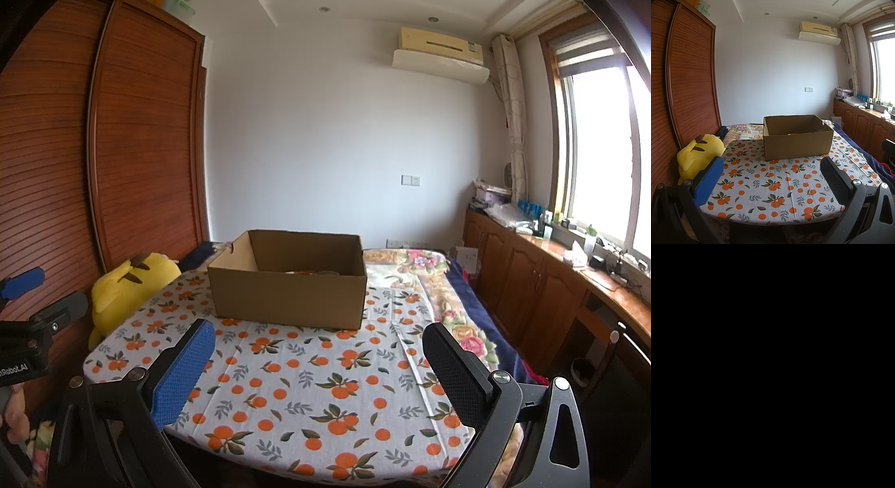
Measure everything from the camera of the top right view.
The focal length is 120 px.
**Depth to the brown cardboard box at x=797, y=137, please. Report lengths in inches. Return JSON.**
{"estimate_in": 17}

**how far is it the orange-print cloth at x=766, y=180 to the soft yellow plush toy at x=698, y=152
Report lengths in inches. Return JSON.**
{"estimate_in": 19}

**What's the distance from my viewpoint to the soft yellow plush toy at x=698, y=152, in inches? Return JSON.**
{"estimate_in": 23}

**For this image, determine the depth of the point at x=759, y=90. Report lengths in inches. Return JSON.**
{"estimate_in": 84}

